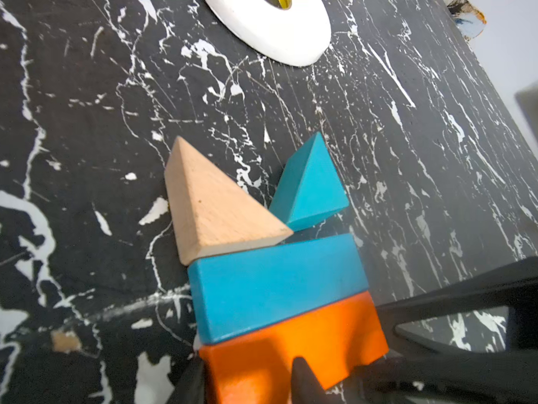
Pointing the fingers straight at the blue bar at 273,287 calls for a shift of 0.9 centimeters to the right and 1.7 centimeters up.
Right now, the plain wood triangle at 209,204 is 5.9 centimeters from the gripper tips.
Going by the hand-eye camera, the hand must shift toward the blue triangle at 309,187 up.
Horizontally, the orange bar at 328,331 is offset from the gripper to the right.
